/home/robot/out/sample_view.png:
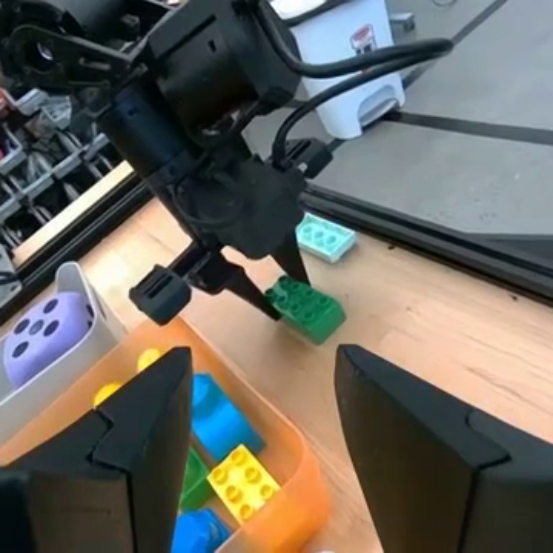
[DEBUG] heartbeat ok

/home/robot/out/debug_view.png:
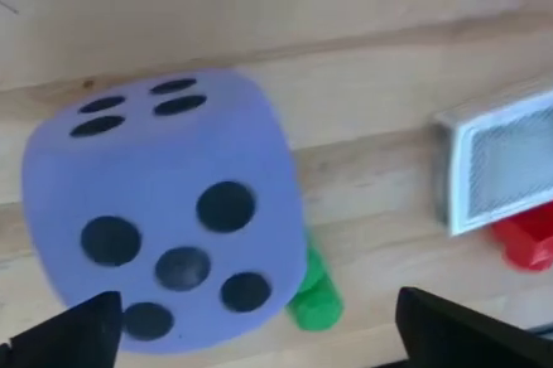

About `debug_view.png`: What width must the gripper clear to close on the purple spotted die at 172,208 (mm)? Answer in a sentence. The purple spotted die at 172,208 is roughly 77 millimetres across.
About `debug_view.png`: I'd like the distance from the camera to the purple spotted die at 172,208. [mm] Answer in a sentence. The purple spotted die at 172,208 sits 109 millimetres from the camera.
